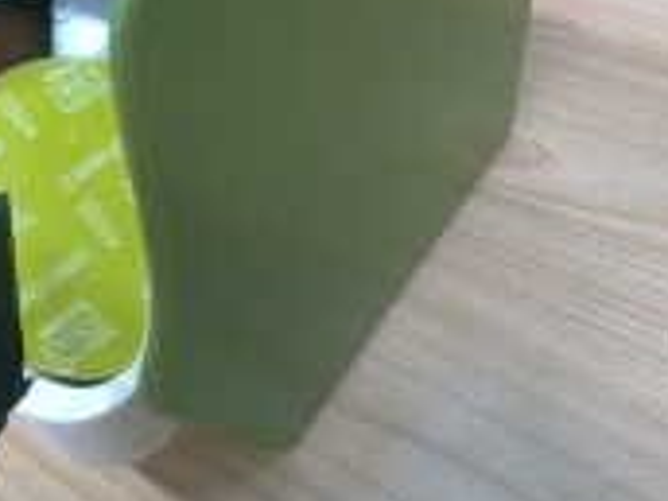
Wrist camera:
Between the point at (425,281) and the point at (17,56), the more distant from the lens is the point at (425,281).
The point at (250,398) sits 15.5 cm from the camera.
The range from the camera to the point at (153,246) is 10.8 cm.
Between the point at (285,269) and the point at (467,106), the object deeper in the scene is the point at (467,106).
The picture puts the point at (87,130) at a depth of 13.8 cm.
